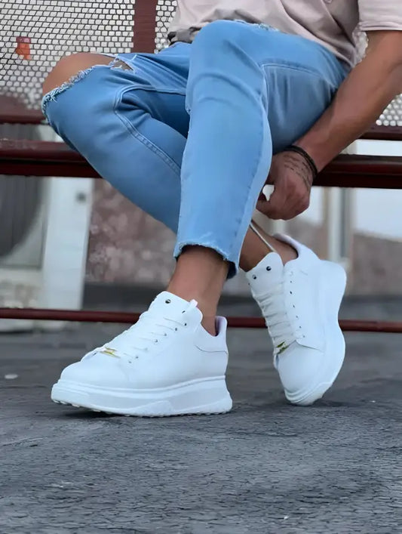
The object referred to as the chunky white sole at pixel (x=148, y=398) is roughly 0.26 meters long.
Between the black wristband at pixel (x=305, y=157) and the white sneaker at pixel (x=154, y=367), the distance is 0.47 meters.
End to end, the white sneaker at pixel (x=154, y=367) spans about 0.26 meters.
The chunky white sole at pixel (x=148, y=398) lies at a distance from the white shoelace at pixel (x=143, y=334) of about 0.09 meters.
